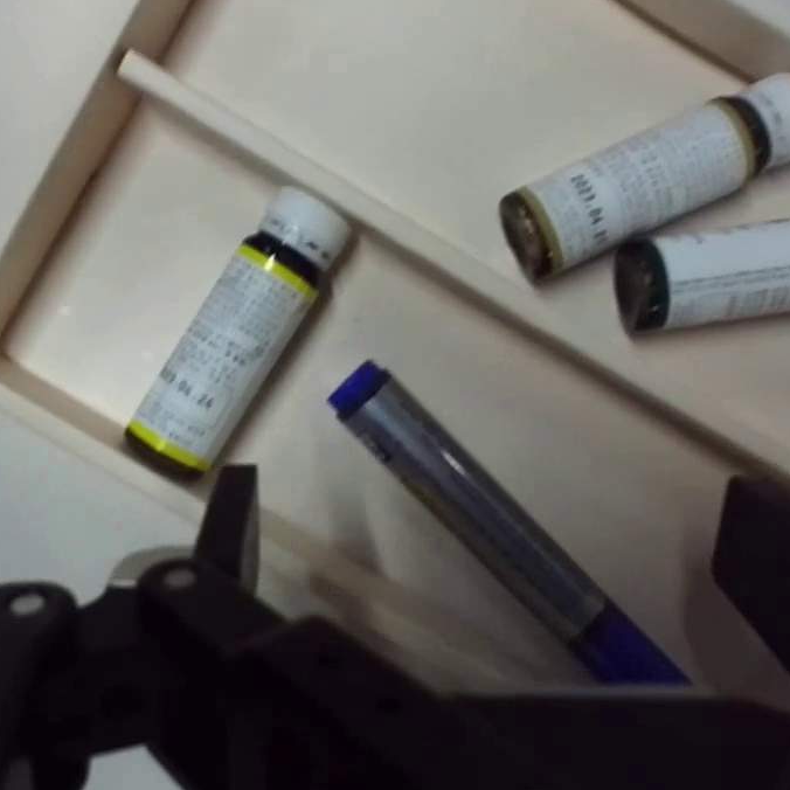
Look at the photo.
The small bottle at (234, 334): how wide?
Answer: 23 millimeters.
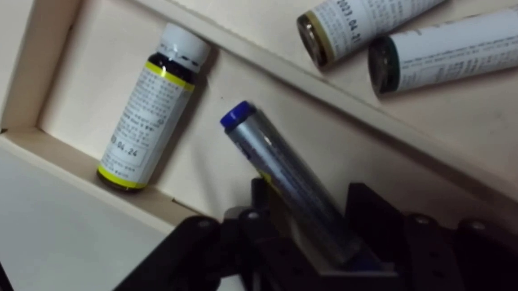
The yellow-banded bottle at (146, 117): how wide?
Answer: 23 millimeters.
